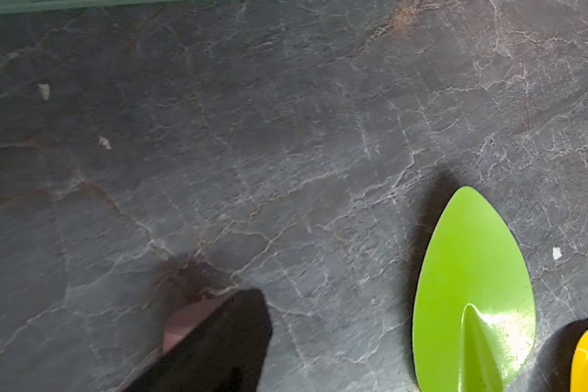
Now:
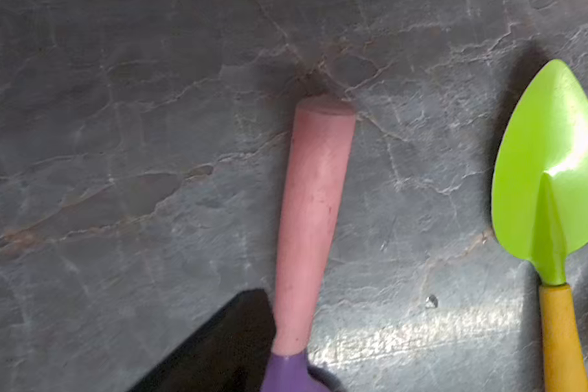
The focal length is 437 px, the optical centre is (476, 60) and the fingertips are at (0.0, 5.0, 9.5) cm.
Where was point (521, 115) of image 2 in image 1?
[435, 252]
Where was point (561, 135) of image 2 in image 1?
[479, 261]
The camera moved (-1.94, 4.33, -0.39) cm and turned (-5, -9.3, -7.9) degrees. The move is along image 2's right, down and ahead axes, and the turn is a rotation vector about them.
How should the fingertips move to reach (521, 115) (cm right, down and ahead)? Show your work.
In image 1: (435, 252)
Lens distortion: small, but non-square pixels can throw off triangulation
Depth by eye ~ 23.2 cm
Right of the camera ~ 2.4 cm
Down from the camera ~ 2.7 cm
From the fingertips = (right, down, depth) - fingertips = (2.4, 2.7, 23.2) - (0.0, 5.0, 9.5) = (2.4, -2.3, 13.7) cm
Would closing now pinch that exact spot? no
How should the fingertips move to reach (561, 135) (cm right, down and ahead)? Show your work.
In image 1: (479, 261)
Lens distortion: small, but non-square pixels can throw off triangulation
Depth by eye ~ 24.2 cm
Right of the camera ~ 4.7 cm
Down from the camera ~ 3.9 cm
From the fingertips = (right, down, depth) - fingertips = (4.7, 3.9, 24.2) - (0.0, 5.0, 9.5) = (4.7, -1.1, 14.7) cm
Would closing now pinch that exact spot? no
